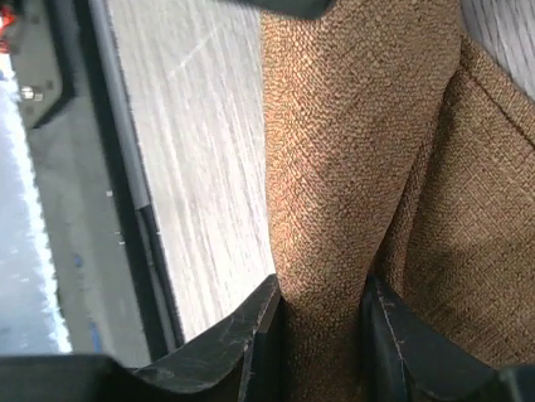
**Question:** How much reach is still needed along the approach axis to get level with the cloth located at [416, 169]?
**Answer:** Around 0.5 inches

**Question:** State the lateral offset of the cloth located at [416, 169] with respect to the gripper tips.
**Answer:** Right 0.9 inches

